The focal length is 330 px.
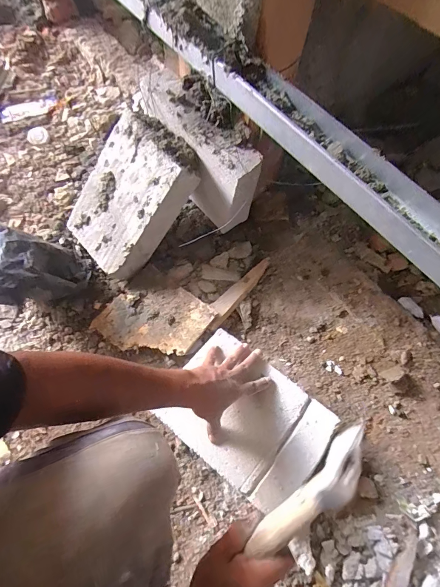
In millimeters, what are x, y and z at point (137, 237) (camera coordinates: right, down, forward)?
(-167, -114, 680)

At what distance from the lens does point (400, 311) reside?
0.718 metres

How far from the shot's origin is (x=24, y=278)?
569 mm

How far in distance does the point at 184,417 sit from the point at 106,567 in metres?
0.301

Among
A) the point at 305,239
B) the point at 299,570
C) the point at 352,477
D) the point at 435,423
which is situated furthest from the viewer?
the point at 305,239

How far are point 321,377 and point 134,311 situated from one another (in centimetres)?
41.2

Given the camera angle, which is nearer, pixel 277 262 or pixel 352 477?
pixel 352 477

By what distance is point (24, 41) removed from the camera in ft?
3.012

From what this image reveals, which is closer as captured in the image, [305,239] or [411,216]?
[411,216]

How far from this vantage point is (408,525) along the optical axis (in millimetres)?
574

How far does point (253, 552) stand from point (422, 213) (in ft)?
1.493

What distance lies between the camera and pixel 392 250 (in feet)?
2.606

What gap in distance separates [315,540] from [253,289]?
1.551 feet

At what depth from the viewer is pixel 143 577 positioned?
0.317 meters

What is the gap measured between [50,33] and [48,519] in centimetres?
119.1

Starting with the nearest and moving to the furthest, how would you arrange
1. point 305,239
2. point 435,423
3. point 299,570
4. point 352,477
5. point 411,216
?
1. point 352,477
2. point 411,216
3. point 299,570
4. point 435,423
5. point 305,239

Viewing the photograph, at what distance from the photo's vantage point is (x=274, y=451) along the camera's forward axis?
0.563 metres

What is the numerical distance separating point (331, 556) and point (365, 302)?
47.1cm

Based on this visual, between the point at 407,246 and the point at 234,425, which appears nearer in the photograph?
the point at 407,246

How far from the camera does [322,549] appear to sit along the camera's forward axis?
1.829 ft

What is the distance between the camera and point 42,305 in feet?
2.411

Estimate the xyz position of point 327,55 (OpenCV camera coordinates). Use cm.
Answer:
(22.5, -49.8, 69.9)

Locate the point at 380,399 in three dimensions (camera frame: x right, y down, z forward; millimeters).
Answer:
(315, 207, 655)
